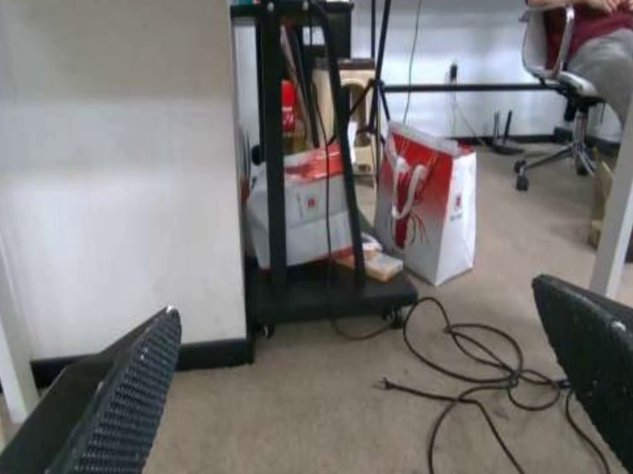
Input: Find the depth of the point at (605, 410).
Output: 0.087 m.
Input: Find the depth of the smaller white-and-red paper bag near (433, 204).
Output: 1.203 m.
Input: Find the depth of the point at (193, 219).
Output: 0.833 m.
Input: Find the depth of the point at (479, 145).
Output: 3.047 m.
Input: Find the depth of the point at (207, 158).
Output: 0.810 m.
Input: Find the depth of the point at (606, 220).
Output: 0.921 m.
